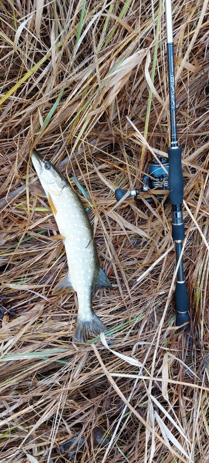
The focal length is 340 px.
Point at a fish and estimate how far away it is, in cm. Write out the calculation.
Location: (74, 247)
Edge pixels: (34, 149), (96, 335)
Apparent size = sqrt((96 - 34)**2 + (335 - 149)**2) = 196 px
Actual size ~ 37.9 cm
Distance = focal length * actual size / apparent size = 340 * 37.9 / 196 = 65.7 cm
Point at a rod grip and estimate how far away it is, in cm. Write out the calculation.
Location: (175, 176)
Edge pixels: (174, 148), (176, 203)
Apparent size = sqrt((176 - 174)**2 + (203 - 148)**2) = 55 px
Actual size ~ 9.7 cm
Distance = focal length * actual size / apparent size = 340 * 9.7 / 55 = 60.0 cm
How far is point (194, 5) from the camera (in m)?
0.63
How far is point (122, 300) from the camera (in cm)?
68.7
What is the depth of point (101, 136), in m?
0.68
